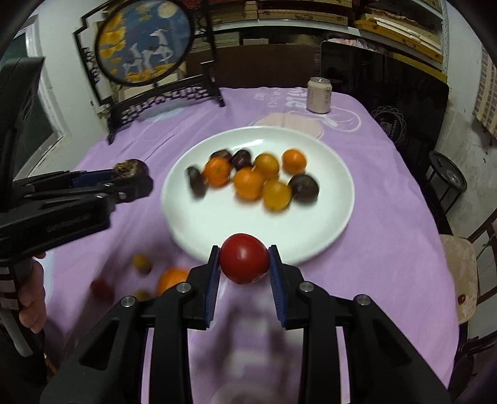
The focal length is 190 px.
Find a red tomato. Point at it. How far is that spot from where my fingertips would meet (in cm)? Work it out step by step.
Where the fingertips would meet: pixel (247, 255), depth ≈ 12.9 cm
Red tomato: pixel (244, 257), depth ≈ 10.2 cm
Forward = object depth − fingertip depth = 10.2 − 12.9 = -2.7 cm
Right of the fingertips ≈ -0.2 cm
Down from the fingertips ≈ -0.7 cm
Total distance = √(forward² + right² + down²) = √((-2.7)² + (-0.2)² + (-0.7)²) = 2.8 cm
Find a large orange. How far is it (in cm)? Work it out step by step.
Pixel: (247, 181)
Edges: (243, 199), (252, 169)
Size in the image = √((252 − 243)² + (199 − 169)²) = 31 px
Physical size ≈ 3.9 cm
Depth = focal length × physical size / size in the image = 190 × 3.9 / 31 = 23.9 cm
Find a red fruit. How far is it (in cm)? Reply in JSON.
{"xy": [99, 286], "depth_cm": 16.6}
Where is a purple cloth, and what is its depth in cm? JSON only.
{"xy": [389, 255], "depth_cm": 17.8}
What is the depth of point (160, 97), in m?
0.492
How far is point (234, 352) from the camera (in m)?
0.141
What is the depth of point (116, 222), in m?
0.254
